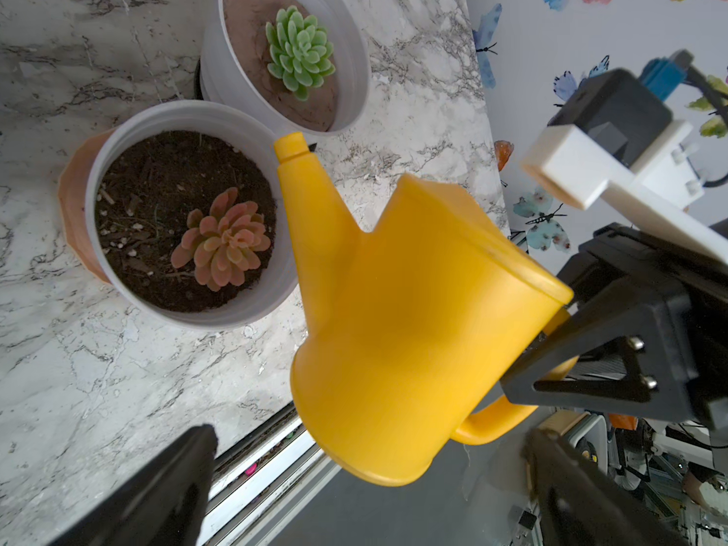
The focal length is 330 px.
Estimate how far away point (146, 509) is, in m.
0.07
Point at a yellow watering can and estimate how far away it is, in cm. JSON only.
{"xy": [435, 350], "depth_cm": 13.5}
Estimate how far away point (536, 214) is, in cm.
76.3
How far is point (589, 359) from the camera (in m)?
0.17
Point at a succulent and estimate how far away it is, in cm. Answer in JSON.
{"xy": [301, 51], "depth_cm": 25.6}
